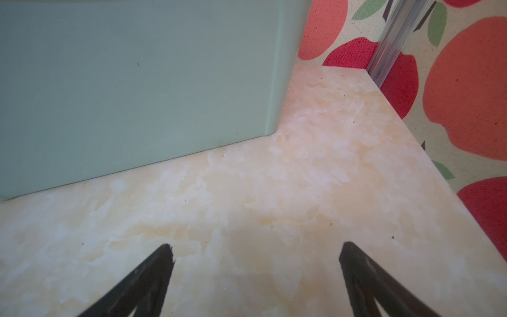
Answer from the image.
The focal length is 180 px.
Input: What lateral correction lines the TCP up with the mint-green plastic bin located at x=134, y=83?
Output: 8.7 centimetres to the left.
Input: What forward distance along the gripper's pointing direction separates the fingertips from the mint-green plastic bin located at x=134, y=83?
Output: Approx. 7.6 centimetres.
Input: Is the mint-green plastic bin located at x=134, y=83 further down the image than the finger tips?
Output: No.
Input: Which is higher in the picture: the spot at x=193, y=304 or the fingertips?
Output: The fingertips.
